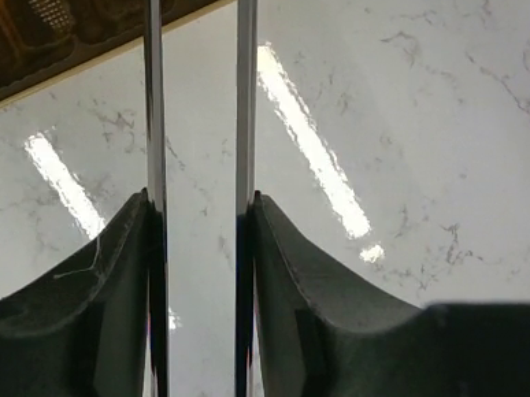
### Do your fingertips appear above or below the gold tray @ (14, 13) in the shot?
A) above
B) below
B)

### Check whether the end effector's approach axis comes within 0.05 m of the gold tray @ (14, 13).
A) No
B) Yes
A)

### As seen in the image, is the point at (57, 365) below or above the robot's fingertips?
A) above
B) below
B)

